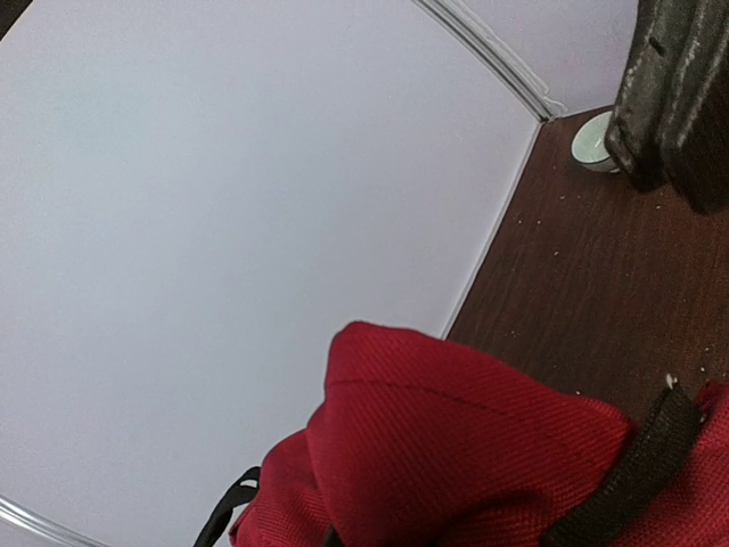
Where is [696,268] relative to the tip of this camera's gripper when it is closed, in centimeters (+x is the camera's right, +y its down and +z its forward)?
(36.2, -7.2, 23.3)

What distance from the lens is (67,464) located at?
445mm

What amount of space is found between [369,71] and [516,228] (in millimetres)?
379

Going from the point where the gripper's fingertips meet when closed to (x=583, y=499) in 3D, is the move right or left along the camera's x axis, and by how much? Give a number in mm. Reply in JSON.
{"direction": "right", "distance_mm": 36}

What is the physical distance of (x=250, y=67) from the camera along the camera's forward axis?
0.520 meters

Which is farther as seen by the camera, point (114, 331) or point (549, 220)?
point (549, 220)

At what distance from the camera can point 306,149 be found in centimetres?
57.0

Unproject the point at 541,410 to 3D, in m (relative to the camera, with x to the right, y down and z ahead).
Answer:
(0.031, 0.023, 0.064)

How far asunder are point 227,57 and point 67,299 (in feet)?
1.464

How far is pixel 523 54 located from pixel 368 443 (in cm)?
82.5

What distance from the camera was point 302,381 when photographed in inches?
23.48

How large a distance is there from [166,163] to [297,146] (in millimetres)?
205

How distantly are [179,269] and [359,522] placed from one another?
539mm

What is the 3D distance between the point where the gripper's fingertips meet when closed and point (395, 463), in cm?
4.1

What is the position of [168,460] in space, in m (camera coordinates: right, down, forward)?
(-0.336, 0.285, 0.516)

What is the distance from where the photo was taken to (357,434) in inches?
2.59

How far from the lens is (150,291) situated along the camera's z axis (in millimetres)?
496

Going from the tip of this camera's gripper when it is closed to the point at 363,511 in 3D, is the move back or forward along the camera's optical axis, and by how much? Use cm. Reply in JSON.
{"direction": "back", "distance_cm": 3.5}

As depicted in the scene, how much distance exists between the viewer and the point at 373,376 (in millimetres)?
71

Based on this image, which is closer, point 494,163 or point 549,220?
point 549,220

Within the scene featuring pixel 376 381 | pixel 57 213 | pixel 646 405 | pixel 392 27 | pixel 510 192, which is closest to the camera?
pixel 376 381

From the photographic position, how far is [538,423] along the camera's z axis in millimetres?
62

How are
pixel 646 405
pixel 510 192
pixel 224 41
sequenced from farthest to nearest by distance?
pixel 510 192 > pixel 224 41 > pixel 646 405

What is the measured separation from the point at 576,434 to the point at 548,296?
49.6 centimetres

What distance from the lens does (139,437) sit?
497mm

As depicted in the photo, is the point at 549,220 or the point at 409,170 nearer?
the point at 549,220

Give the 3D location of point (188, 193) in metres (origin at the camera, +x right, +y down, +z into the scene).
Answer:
(-0.274, -0.136, 0.507)
